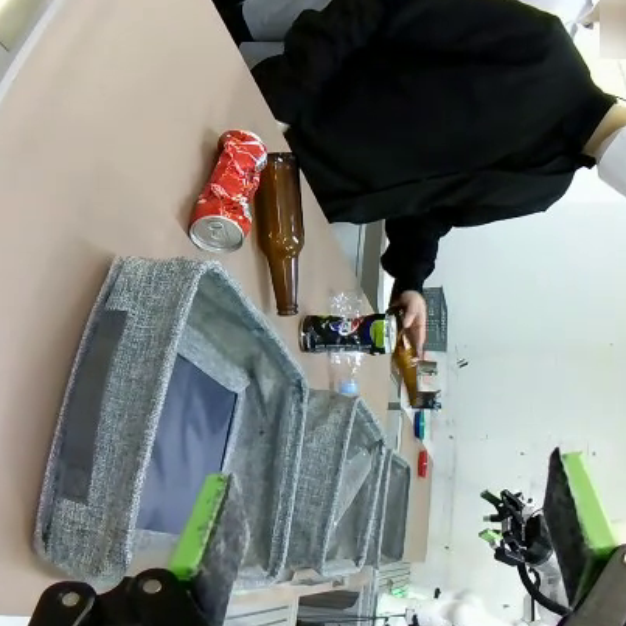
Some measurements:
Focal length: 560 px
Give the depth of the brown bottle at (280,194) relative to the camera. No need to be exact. Around 25 inches.
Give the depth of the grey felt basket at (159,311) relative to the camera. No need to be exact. Around 14 inches.
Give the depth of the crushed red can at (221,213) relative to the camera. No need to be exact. Around 20 inches.
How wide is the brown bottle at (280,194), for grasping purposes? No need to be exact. Around 2 inches.
